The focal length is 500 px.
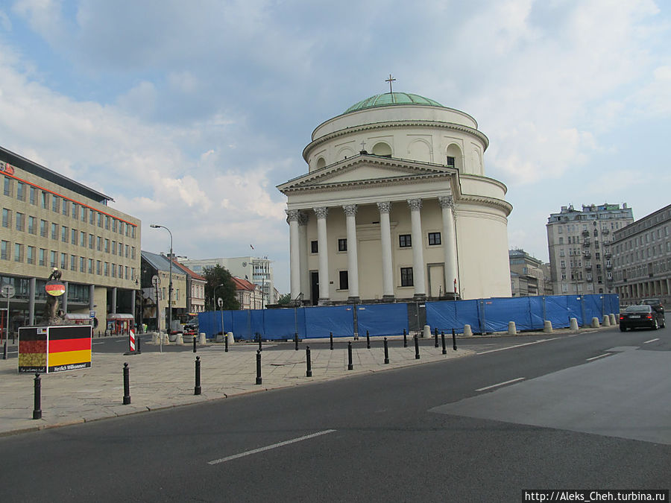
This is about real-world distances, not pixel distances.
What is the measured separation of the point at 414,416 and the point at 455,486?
3410 millimetres

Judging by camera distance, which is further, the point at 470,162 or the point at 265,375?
the point at 470,162

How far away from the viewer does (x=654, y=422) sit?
7.76m

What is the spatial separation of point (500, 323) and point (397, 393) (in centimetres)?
2344

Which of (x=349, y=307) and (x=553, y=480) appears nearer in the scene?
(x=553, y=480)

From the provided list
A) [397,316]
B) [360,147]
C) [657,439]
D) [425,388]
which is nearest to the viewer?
[657,439]

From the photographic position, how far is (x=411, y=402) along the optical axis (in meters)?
10.0

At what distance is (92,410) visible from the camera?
35.0ft

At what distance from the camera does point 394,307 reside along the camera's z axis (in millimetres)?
32906

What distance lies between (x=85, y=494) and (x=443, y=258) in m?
44.0

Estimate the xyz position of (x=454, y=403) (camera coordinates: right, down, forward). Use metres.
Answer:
(2.31, 2.95, 9.73)

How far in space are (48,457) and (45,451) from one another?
52cm

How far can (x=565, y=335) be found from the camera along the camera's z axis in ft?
94.2

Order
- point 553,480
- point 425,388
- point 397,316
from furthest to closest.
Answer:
point 397,316 → point 425,388 → point 553,480

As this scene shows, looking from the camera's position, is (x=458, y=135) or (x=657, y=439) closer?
(x=657, y=439)

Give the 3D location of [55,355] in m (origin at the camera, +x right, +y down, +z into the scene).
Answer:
(-9.77, 3.62, 17.48)

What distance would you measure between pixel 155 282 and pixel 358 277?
75.5ft

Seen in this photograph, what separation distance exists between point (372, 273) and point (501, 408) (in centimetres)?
4118

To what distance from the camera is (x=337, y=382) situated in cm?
1384

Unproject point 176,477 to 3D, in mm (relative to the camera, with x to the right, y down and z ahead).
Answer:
(-1911, 2712, 6012)

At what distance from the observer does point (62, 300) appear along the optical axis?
5709 cm

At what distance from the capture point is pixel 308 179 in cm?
4703

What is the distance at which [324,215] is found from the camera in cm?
4691
